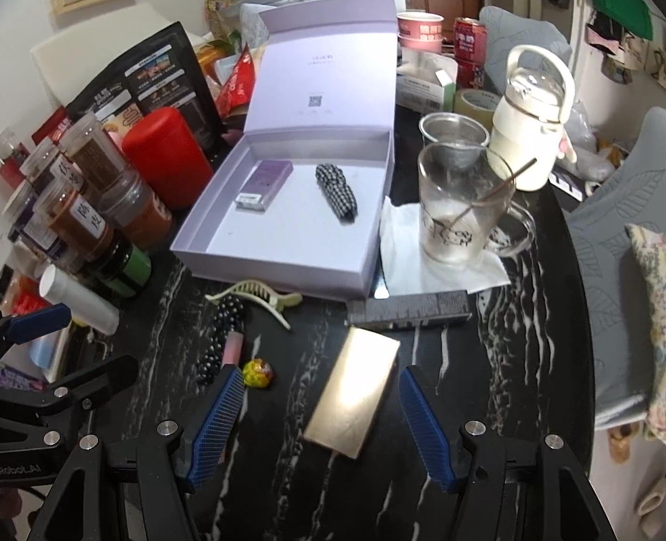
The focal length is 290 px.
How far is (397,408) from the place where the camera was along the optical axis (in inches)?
8.94

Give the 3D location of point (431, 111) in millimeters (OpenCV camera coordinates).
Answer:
(170, -274, 426)

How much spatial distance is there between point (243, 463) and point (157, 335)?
0.189m

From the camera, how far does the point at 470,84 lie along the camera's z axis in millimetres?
436

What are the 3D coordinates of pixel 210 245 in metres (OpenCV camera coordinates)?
(-0.160, -0.035, 0.356)

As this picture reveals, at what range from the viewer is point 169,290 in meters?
0.336

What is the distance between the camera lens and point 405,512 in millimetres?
176

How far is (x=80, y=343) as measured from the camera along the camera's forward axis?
31.4 centimetres

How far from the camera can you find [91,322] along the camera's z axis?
28.3 centimetres

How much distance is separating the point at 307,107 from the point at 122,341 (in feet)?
1.349

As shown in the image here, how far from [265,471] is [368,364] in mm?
139

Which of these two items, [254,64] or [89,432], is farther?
[254,64]

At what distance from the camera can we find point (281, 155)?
0.417 metres

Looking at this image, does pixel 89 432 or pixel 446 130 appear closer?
pixel 89 432

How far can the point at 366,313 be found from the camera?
0.259 meters

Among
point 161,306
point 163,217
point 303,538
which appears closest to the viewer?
point 303,538

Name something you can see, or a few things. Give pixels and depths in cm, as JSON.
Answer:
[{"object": "open lilac box", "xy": [280, 271], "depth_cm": 27.0}, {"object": "black table", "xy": [492, 394], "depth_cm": 21.6}]

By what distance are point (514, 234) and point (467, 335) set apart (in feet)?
0.479
